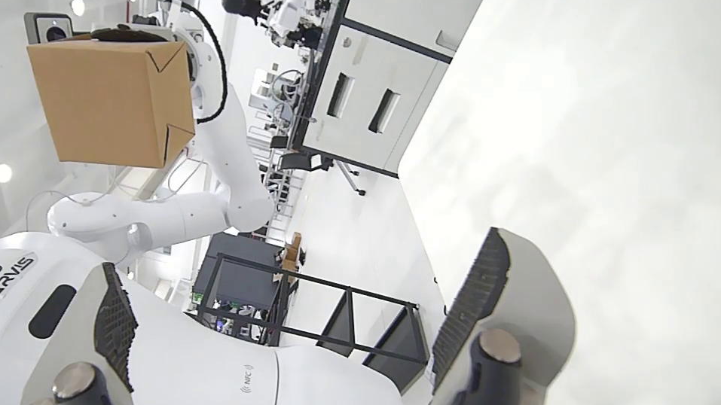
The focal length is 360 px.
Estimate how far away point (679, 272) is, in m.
0.23
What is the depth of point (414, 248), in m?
2.31
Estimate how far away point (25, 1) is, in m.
4.45
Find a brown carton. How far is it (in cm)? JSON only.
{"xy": [115, 102], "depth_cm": 23.4}
